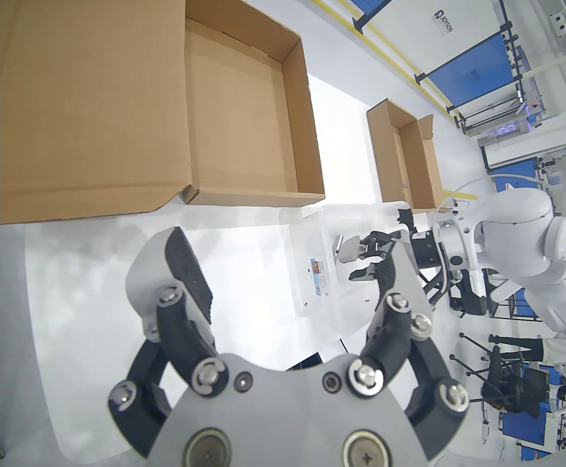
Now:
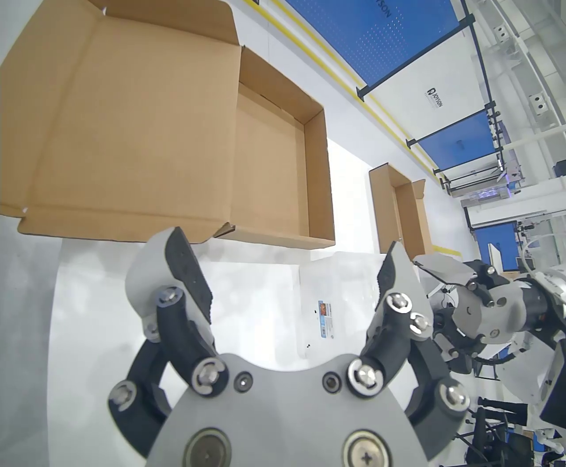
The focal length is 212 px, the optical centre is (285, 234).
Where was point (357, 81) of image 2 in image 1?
[352, 11]
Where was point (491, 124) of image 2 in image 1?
[509, 49]
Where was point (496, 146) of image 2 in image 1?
[514, 74]
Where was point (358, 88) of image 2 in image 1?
[355, 19]
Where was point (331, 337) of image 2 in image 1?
[326, 294]
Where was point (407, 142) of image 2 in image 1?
[416, 78]
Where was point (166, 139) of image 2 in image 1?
[108, 99]
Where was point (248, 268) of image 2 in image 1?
[231, 232]
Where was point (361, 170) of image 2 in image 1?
[357, 111]
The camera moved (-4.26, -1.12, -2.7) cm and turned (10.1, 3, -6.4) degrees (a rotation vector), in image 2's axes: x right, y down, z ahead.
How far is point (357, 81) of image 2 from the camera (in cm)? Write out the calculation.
In image 1: (352, 11)
Lens distortion: too large to triangulate
Depth ~ 250.5 cm
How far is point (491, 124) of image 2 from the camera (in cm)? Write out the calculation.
In image 1: (509, 49)
Lens distortion: too large to triangulate
Depth ~ 334.4 cm
